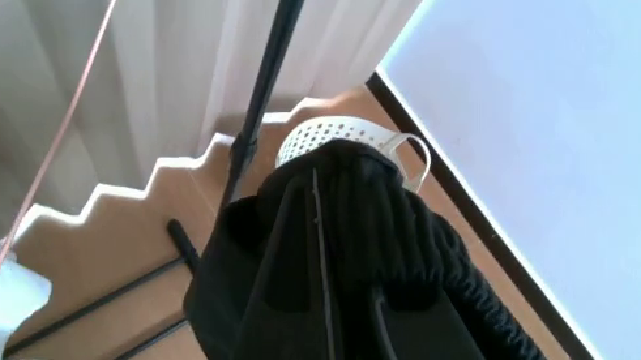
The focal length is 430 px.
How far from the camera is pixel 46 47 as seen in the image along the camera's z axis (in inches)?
29.36

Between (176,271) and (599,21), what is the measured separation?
127.0cm

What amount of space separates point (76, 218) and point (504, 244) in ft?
4.633

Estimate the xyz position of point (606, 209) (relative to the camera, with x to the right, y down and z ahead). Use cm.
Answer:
(80.2, 8.4, 123.7)

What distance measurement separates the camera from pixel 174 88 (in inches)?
41.24

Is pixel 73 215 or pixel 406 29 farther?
pixel 406 29

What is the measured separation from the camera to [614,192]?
1201 mm

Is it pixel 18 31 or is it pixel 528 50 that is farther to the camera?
pixel 528 50

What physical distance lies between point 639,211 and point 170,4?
1260 mm

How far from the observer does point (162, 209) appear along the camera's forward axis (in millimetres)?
1291

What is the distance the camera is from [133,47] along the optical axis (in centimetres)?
84.4

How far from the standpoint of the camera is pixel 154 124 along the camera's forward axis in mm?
1144

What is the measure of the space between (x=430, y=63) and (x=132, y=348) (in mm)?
1279

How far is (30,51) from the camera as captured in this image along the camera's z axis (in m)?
0.720

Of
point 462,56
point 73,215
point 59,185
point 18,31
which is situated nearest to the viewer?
point 18,31

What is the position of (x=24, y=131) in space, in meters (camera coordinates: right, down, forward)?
(-0.579, -0.096, 0.809)

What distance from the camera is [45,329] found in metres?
1.041

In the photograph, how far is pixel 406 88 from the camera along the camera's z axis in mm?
1628

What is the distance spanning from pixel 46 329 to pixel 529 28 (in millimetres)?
1500

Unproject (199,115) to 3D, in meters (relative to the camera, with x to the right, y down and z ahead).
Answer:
(-0.332, -0.176, 1.161)

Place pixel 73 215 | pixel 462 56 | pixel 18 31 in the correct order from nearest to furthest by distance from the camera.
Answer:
1. pixel 18 31
2. pixel 73 215
3. pixel 462 56

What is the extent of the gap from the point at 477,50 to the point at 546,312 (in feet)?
3.097

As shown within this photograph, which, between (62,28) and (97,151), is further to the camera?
(97,151)
